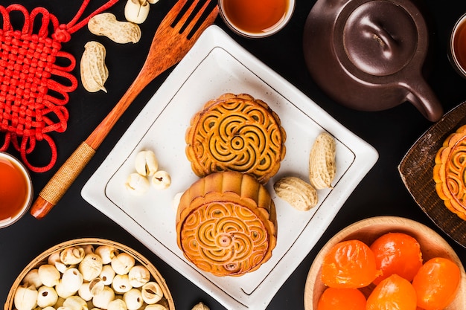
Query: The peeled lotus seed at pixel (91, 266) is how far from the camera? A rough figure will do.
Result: The z-distance from the camera to the peeled lotus seed at pixel (91, 266) is 560mm.
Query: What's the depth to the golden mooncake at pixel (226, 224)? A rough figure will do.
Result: The golden mooncake at pixel (226, 224) is at a depth of 526mm.
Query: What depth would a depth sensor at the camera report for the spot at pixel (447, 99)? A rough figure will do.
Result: The spot at pixel (447, 99) sits 576mm from the camera.
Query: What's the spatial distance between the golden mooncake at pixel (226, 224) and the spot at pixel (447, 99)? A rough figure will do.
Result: In the real scene, the golden mooncake at pixel (226, 224) and the spot at pixel (447, 99) are separated by 179mm, point to point.
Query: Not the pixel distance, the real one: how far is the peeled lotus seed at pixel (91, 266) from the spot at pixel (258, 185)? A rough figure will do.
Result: Straight-line distance, the peeled lotus seed at pixel (91, 266) to the spot at pixel (258, 185): 127mm.
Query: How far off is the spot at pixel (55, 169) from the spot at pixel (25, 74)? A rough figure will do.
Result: The Euclidean distance from the spot at pixel (25, 74) to the spot at pixel (55, 169) measures 66mm.
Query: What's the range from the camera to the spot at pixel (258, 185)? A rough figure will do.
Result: From the viewpoint of this photo, the spot at pixel (258, 185) is 533mm away.
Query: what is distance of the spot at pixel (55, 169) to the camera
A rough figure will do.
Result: The z-distance from the camera to the spot at pixel (55, 169) is 567mm.
